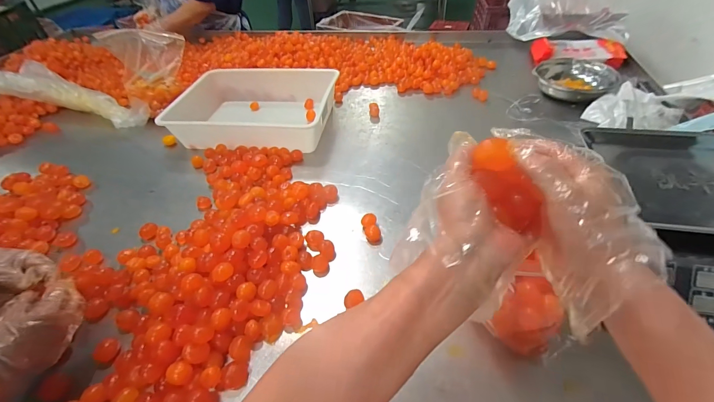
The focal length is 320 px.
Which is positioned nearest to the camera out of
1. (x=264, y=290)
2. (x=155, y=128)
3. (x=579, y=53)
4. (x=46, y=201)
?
(x=264, y=290)

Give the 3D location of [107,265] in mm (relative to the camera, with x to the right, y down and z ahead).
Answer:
(-464, 119, 592)

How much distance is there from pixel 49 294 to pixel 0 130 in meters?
0.764

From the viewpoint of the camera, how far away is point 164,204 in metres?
0.707

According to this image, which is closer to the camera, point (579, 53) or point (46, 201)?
point (46, 201)

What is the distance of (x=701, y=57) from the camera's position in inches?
47.09

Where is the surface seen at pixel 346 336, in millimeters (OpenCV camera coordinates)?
(-8, 101, 237)

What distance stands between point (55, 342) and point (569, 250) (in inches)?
24.00

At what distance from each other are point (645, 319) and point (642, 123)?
0.782m

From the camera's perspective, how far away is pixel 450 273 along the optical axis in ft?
0.757

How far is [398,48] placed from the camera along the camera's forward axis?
1.179 meters

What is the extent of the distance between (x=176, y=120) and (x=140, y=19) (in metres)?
0.908

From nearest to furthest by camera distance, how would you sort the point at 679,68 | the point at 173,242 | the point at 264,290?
the point at 264,290 → the point at 173,242 → the point at 679,68

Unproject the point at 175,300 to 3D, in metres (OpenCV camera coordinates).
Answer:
(-0.290, 0.159, 0.508)

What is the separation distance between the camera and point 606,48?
1035 mm

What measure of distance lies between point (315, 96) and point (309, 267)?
61.7cm

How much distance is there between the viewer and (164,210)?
70.1cm

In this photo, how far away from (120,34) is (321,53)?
58.4cm

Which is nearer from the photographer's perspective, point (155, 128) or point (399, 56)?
point (155, 128)

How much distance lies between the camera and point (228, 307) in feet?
1.605

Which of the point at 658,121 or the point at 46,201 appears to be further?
the point at 658,121

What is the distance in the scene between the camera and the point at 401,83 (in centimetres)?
101.5

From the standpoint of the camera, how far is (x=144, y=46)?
88.1cm
